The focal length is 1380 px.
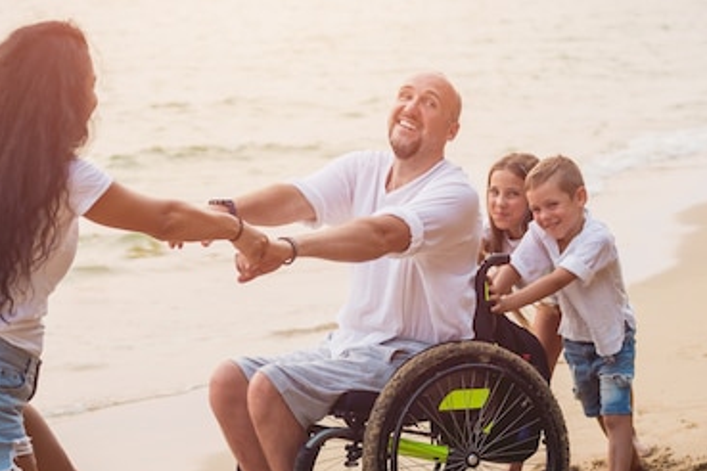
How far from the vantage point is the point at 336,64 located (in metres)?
33.5

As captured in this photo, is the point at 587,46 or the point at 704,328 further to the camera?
the point at 587,46

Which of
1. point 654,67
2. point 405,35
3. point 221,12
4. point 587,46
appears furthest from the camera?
point 221,12

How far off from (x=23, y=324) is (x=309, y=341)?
5.05 meters

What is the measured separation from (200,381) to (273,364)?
11.9 feet

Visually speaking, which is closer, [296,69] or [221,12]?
[296,69]

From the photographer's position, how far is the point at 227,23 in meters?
52.0

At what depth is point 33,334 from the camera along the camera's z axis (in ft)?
11.4

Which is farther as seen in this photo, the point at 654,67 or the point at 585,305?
the point at 654,67

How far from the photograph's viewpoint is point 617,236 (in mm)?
11173

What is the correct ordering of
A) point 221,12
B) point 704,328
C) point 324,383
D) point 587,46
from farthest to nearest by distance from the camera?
point 221,12, point 587,46, point 704,328, point 324,383

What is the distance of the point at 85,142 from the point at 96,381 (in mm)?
4411

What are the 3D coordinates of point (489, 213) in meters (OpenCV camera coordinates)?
(0.50, -0.08, 5.12)

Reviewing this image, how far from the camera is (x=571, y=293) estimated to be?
4644mm

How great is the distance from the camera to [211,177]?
685 inches

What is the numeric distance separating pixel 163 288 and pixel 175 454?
4.31m

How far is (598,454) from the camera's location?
542 cm

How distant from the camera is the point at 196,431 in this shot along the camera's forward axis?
660 centimetres

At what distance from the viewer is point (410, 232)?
4043mm

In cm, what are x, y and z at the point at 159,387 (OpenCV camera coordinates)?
(-106, 83, 750)

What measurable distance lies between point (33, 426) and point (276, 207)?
1191mm

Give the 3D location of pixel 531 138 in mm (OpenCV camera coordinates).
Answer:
(2541, -1378, 19760)

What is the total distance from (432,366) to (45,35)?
4.68 feet
